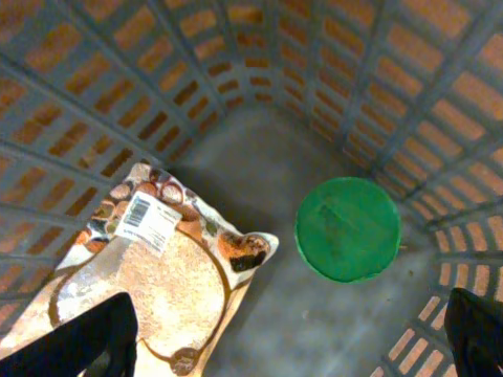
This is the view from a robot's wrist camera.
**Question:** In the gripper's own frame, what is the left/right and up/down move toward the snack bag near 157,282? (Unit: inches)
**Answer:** 4.3 in to the left and 4.6 in down

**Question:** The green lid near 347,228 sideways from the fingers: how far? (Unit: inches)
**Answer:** 1.3 in to the right

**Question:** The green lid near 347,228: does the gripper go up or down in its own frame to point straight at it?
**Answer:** down

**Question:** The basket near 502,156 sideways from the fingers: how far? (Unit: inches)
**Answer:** 3.7 in to the right

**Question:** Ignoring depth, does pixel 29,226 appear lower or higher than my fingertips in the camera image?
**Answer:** higher

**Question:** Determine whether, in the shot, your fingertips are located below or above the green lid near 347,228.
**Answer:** below

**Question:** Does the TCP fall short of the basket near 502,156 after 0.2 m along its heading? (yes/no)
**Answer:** no

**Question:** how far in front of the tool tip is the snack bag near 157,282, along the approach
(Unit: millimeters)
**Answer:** 142 mm

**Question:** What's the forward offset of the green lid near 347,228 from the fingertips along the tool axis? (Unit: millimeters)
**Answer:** 106 mm

